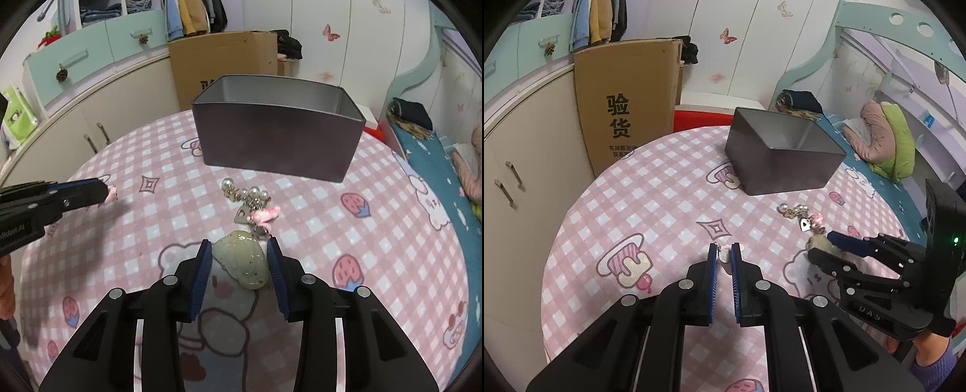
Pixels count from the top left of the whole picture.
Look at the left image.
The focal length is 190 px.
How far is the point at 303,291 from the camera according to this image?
7.2cm

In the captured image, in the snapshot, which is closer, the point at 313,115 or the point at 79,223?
the point at 313,115

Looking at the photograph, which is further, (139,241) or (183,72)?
(183,72)

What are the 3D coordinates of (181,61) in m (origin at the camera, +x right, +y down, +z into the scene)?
(-0.267, -0.656, 0.666)

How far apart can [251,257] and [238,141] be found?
3.76 inches

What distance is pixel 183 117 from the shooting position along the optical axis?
0.858ft

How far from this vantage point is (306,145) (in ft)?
0.458

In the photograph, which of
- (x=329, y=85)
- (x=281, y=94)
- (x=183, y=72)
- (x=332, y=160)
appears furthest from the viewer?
(x=183, y=72)

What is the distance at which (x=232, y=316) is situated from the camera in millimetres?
101

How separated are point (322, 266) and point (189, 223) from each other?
0.106 m

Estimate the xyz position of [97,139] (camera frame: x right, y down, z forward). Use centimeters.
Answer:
(-54.2, -23.4, 53.9)

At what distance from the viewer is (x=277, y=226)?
139 millimetres

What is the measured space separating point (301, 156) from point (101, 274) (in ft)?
0.652

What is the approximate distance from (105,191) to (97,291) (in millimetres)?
84

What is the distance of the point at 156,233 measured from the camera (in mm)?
140

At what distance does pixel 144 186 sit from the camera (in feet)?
0.575

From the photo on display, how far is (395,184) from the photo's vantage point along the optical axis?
0.155 m
